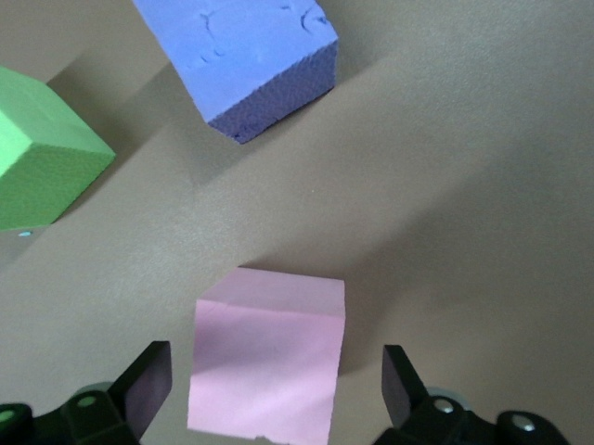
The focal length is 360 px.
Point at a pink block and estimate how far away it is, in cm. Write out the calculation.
Position in the image: (271, 326)
Opposite edges: (195, 347), (338, 365)
Size in pixels = sqrt((338 - 195)**2 + (365 - 347)**2) = 144 px
Actual size ~ 6.0 cm
Depth = focal length * actual size / size in pixels = 360 * 6.0 / 144 = 15.0 cm
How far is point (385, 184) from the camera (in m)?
0.19
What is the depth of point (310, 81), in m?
0.16
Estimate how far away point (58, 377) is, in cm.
22.2
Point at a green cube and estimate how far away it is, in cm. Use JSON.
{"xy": [52, 157], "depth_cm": 16.2}
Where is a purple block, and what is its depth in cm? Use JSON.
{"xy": [254, 59], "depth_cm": 13.5}
